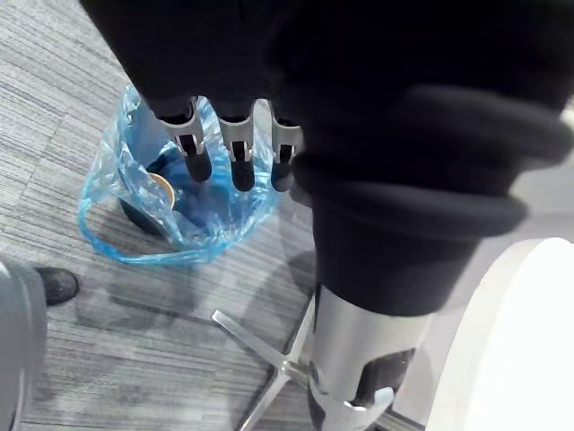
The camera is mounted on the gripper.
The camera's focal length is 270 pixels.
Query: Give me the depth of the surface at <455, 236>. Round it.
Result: 0.06 metres
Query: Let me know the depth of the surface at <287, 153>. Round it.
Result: 0.15 metres
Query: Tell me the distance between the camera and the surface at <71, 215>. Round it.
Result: 0.48 metres
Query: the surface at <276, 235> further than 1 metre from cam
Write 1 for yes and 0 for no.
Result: 0
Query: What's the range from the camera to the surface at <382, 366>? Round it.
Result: 0.08 metres
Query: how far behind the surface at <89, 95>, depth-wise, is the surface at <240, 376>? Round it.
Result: 0.15 metres
